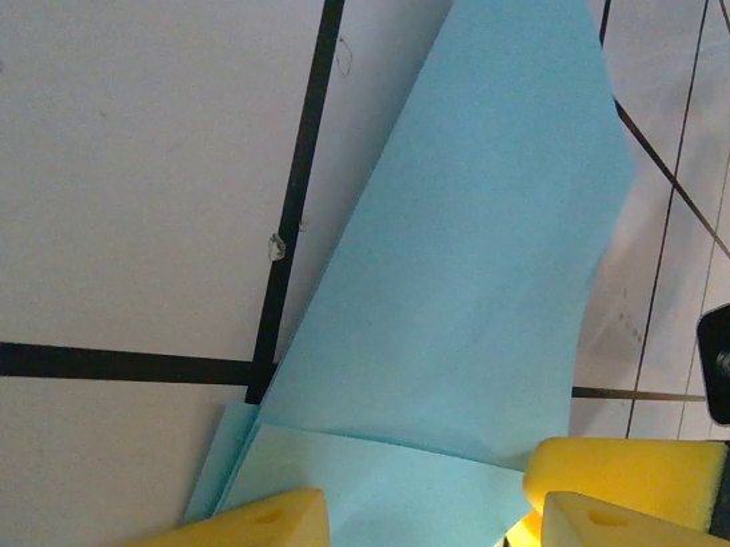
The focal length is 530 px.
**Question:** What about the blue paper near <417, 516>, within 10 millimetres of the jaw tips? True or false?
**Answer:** False

